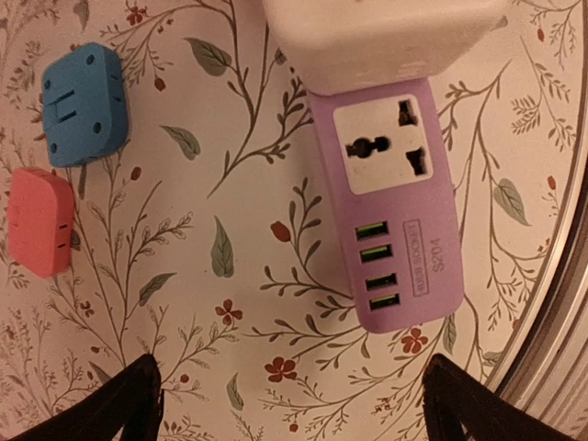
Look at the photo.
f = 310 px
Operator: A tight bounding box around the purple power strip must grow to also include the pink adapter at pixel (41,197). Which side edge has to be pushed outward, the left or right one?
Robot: Left.
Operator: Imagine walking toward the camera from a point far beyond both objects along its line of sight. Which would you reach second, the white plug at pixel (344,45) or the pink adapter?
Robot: The white plug.
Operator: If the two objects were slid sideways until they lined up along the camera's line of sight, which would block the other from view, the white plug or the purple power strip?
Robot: The white plug.
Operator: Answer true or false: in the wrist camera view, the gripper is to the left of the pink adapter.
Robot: False.
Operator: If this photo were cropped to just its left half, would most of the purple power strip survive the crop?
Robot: No.
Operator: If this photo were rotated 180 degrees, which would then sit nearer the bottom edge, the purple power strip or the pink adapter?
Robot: The pink adapter.
